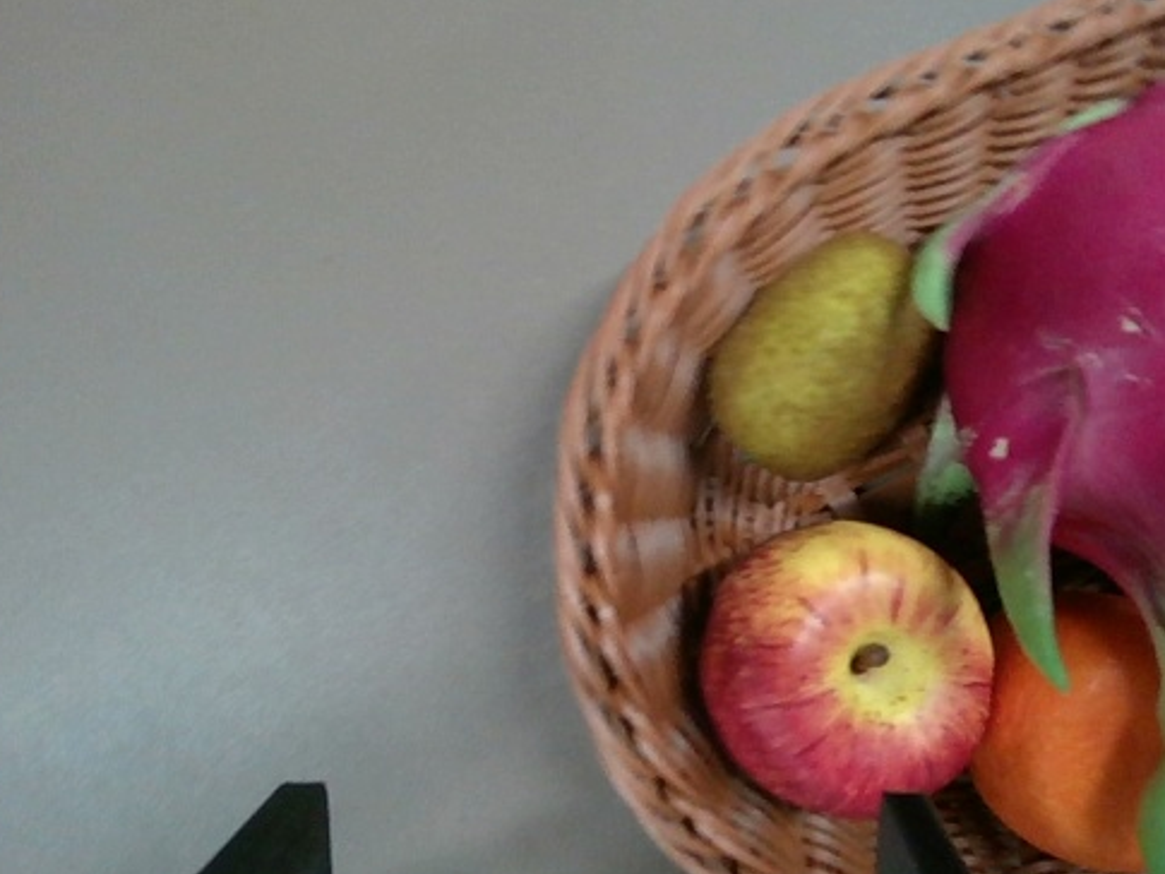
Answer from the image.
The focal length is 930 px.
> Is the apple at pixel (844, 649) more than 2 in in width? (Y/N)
Y
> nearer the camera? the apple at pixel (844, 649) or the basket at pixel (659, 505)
the apple
